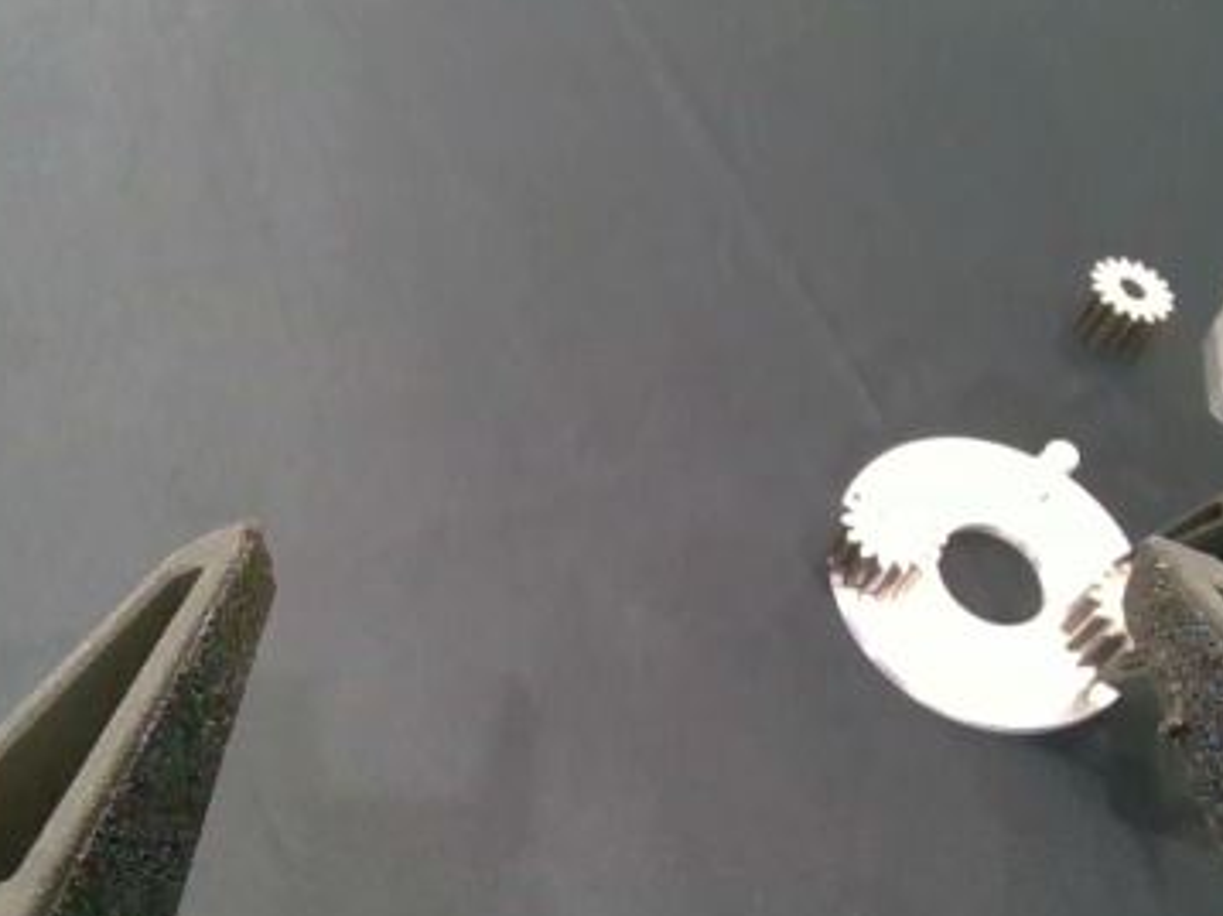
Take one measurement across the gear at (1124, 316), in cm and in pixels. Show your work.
Actual size: about 4.4 cm
Endpoints: (1116, 349), (1138, 266)
Apparent size = sqrt((1138 - 1116)^2 + (349 - 266)^2) = 86 px
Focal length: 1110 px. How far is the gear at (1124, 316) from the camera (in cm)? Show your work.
Distance from the camera = focal length * actual size / apparent size = 1110 * 4.4 / 86 = 56.8 cm
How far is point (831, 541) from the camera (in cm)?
47.0
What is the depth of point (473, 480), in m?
0.458
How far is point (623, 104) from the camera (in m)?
0.594
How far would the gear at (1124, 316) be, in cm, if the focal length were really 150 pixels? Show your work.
Distance from the camera = focal length * actual size / apparent size = 150 * 4.4 / 86 = 7.7 cm
